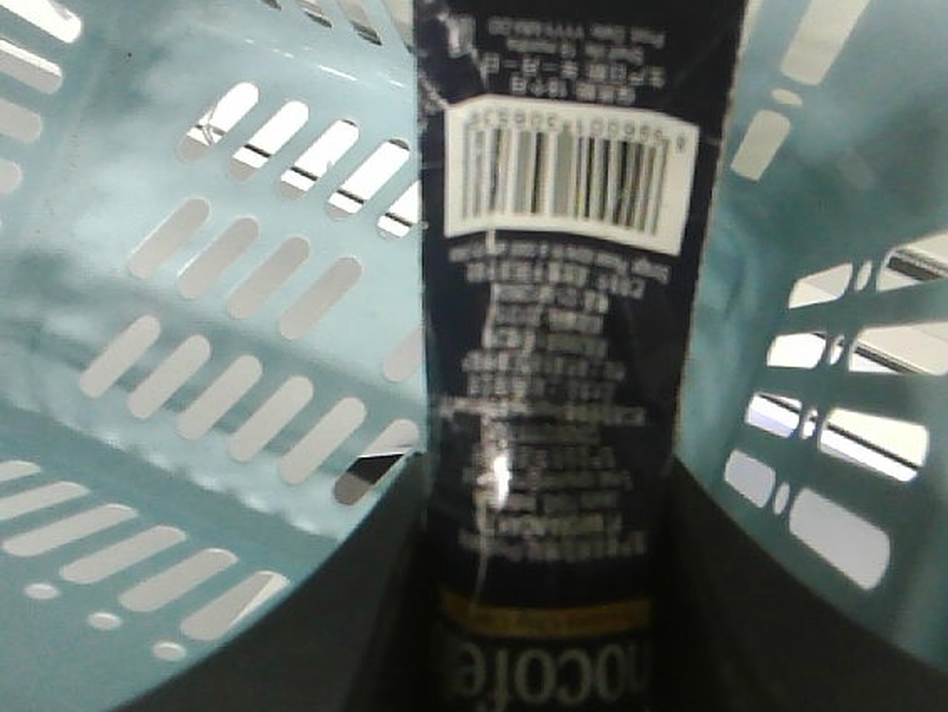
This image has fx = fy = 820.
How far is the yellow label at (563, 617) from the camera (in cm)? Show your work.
Real size ≈ 2.3 cm
Opposite edges: (445, 612), (649, 622)
Apparent size = √((649 − 445)² + (622 − 612)²) = 204 px
Depth = focal length × real size / apparent size = 820 × 2.3 / 204 = 9.2 cm
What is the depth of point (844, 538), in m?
0.12
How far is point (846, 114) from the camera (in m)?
0.15
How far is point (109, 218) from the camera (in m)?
0.27
